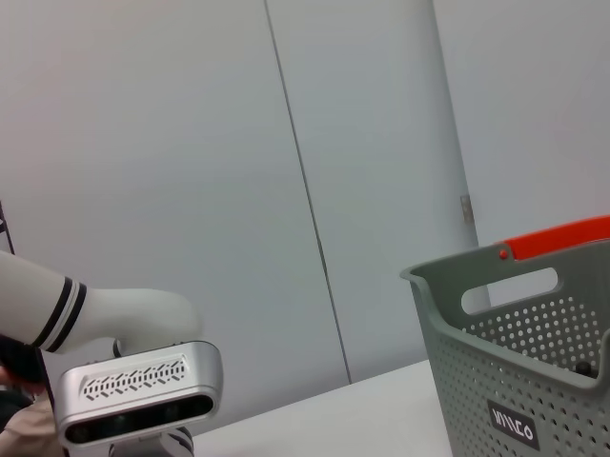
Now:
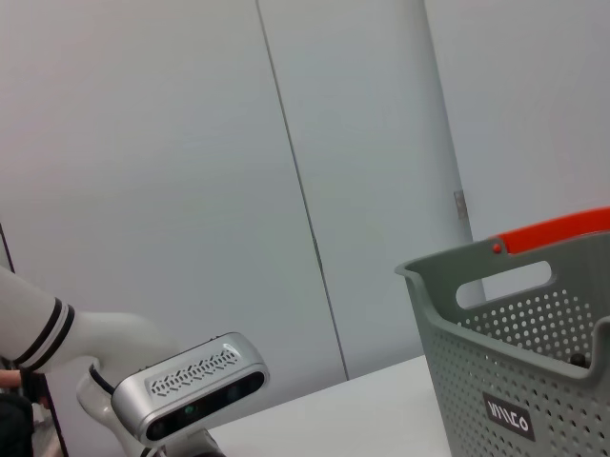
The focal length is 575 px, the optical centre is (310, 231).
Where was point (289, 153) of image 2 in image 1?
[295, 155]
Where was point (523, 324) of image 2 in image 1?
[529, 330]
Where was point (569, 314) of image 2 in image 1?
[575, 322]
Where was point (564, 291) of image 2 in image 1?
[570, 299]
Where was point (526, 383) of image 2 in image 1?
[532, 391]
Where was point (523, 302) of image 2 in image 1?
[529, 308]
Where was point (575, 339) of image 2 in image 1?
[580, 347]
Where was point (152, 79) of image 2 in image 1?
[159, 79]
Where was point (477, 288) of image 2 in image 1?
[482, 293]
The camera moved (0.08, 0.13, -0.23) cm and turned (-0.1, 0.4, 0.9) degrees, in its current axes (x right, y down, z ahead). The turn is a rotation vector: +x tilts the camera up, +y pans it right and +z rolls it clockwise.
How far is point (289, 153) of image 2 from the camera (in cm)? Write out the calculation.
Same point in image 1: (295, 155)
Lens distortion: small
Without the rotation = (295, 155) rotated by (0.1, -0.4, -0.9) degrees = (290, 154)
Shift in x = 290 - 289 = 1 px, too small to triangulate
Depth by eye ≈ 85.2 cm
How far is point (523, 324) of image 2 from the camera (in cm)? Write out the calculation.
Same point in image 1: (529, 330)
Lens distortion: small
Without the rotation = (529, 330) rotated by (0.1, -0.4, -0.9) degrees = (526, 325)
Shift in x = 526 - 523 = 3 px, too small to triangulate
Depth by eye ≈ 60.5 cm
